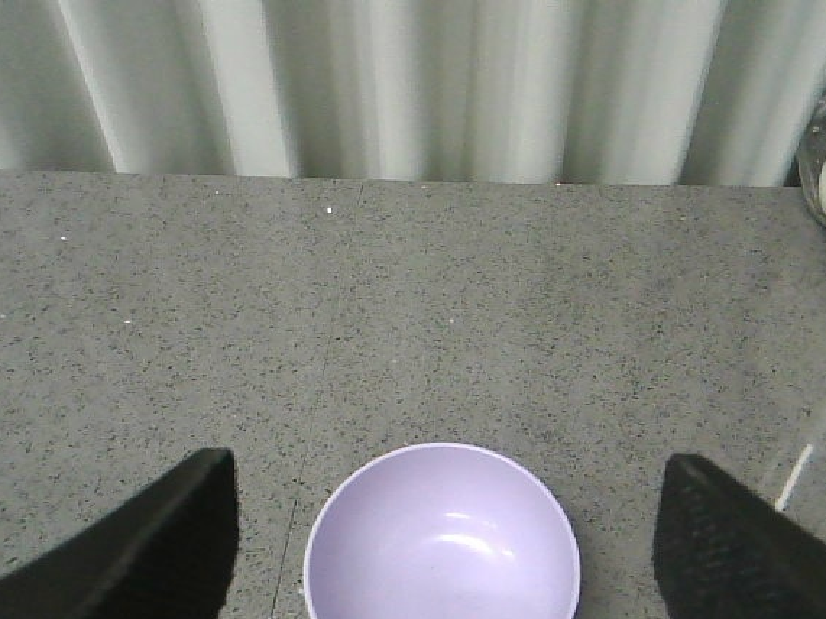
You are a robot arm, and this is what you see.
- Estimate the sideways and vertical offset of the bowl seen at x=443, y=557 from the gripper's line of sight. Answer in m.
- left: 0.003 m; down: 0.192 m
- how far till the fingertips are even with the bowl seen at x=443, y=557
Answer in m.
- 0.225 m
